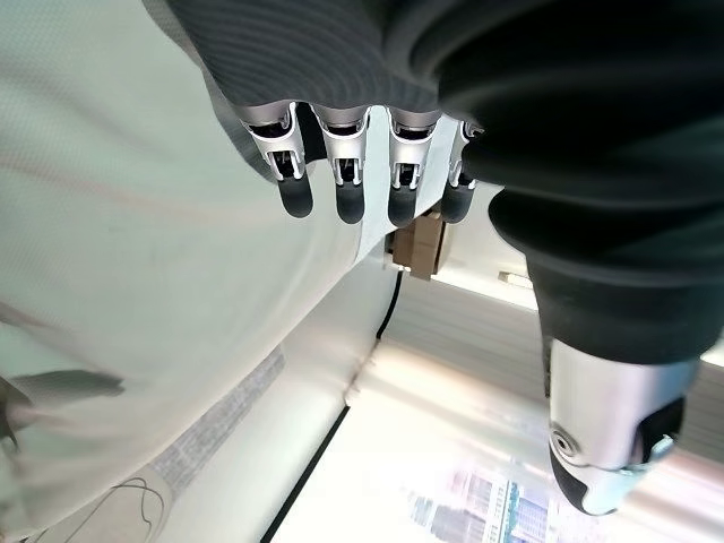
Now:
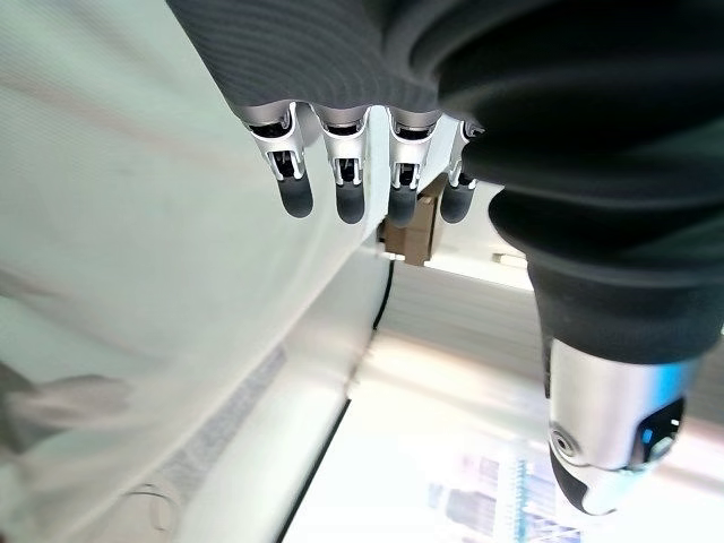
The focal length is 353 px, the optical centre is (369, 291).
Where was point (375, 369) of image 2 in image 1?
[375, 378]
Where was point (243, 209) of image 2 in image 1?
[231, 246]
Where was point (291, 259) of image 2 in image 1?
[280, 285]
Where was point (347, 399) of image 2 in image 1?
[346, 406]
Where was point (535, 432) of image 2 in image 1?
[531, 455]
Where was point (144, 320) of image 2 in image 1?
[131, 344]
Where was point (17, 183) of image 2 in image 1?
[19, 237]
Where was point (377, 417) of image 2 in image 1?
[372, 426]
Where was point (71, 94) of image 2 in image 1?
[68, 167]
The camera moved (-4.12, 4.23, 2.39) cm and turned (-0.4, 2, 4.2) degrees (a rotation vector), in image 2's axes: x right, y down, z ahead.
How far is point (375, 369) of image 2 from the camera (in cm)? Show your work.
In image 1: (375, 378)
Lens distortion: small
Corrected for the turn = (375, 378) rotated by (0.4, -2, -4.2) degrees = (369, 375)
Parallax in x = 369 - 375 = -6 px, too small to triangulate
Estimated depth: about 227.6 cm
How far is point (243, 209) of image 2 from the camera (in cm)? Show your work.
In image 1: (231, 246)
Lens distortion: small
Corrected for the turn = (231, 246) rotated by (0.4, -2, -4.2) degrees = (213, 254)
Parallax in y = 254 - 209 = 45 px
Pixels from centre = 254 - 291 = -37 px
Depth = (focal length * move down - pixels from centre * move ahead) / parallax = (353 * 4.23 - (-37) * 2.39) / 45 = (1493.19 - (-88.43)) / 45 = 1581.62 / 45 = 35.1 cm
